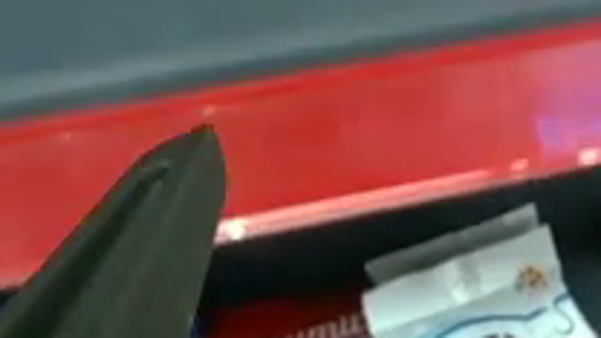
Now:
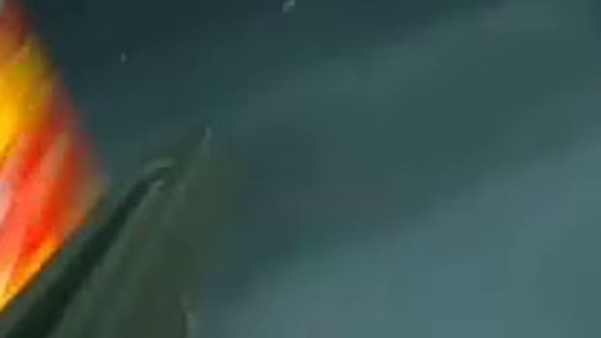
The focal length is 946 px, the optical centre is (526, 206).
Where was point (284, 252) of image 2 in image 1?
out of view
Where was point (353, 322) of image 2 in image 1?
out of view
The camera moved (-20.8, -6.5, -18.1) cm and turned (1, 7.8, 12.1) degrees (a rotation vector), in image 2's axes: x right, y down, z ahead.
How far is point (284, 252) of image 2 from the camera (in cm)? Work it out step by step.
Same point in image 1: out of view, so can't triangulate
Depth ≈ 46.6 cm
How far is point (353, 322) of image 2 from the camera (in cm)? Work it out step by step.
Same point in image 1: out of view, so can't triangulate
Depth ≈ 43.1 cm
